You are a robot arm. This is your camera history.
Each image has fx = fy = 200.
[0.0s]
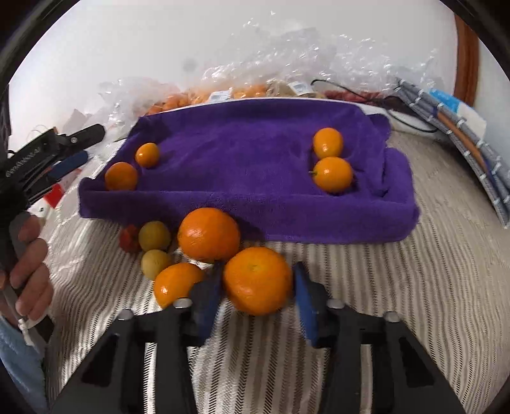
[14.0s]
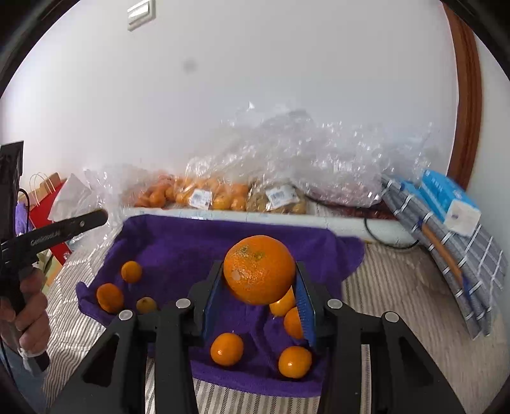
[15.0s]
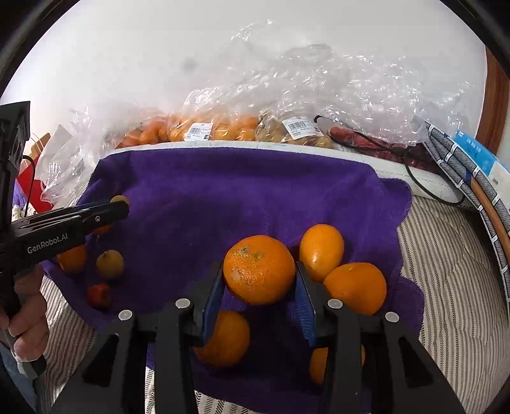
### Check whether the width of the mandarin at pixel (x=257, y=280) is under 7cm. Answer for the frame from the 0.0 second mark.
yes

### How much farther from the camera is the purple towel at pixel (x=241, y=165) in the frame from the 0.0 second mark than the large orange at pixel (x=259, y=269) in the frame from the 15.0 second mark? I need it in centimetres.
10.2cm

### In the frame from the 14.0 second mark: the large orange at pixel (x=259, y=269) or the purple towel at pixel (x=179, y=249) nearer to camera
the large orange

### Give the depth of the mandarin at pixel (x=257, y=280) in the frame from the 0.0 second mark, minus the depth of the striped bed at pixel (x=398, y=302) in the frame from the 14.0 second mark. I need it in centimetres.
-9.3cm

